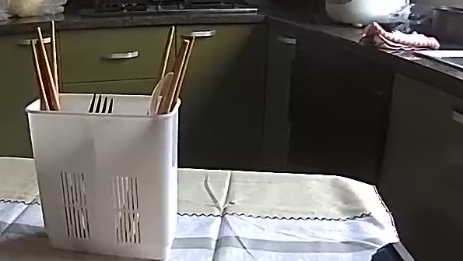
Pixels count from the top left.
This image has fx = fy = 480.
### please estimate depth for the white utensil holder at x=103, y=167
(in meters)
Roughly 0.449 m.

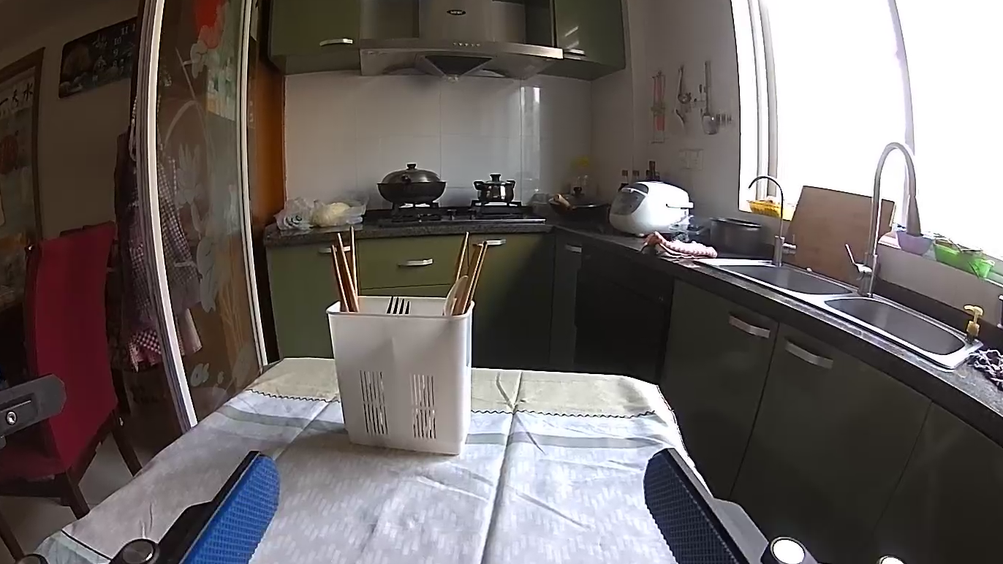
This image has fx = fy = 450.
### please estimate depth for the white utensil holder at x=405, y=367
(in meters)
Roughly 0.442 m.

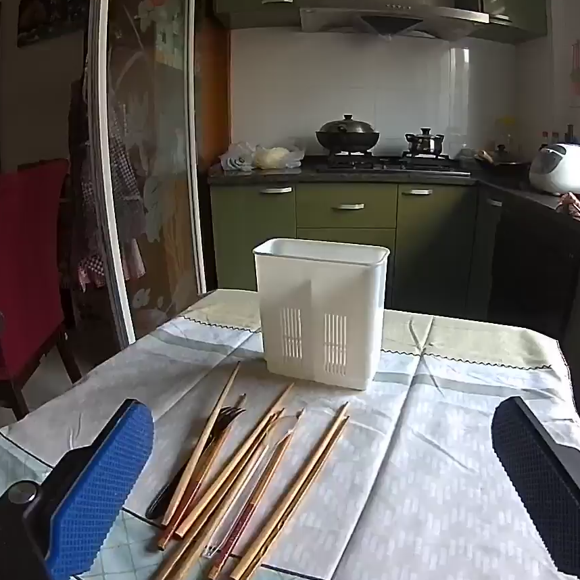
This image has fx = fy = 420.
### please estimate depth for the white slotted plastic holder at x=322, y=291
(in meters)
Roughly 0.441 m.

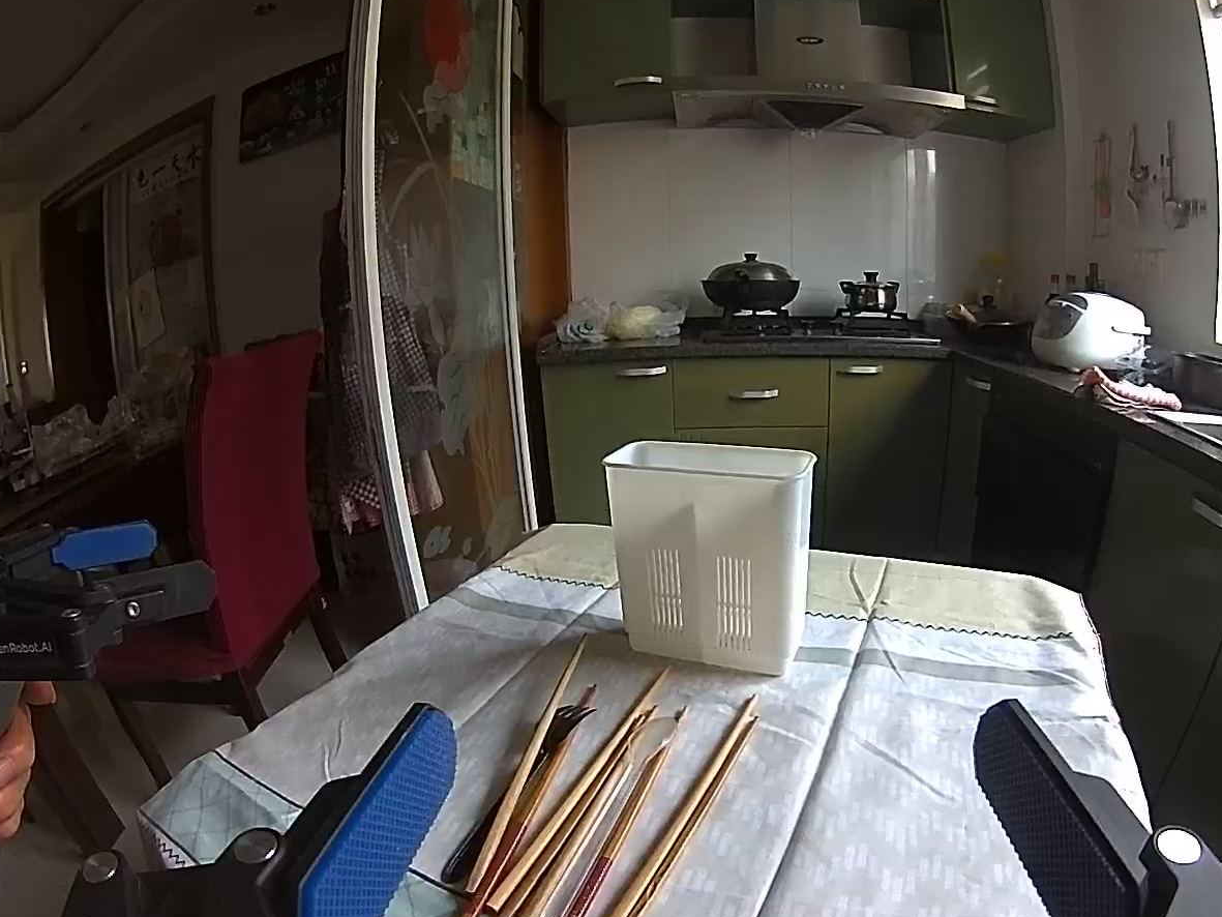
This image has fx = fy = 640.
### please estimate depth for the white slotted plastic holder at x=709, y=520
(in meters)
Roughly 0.430 m.

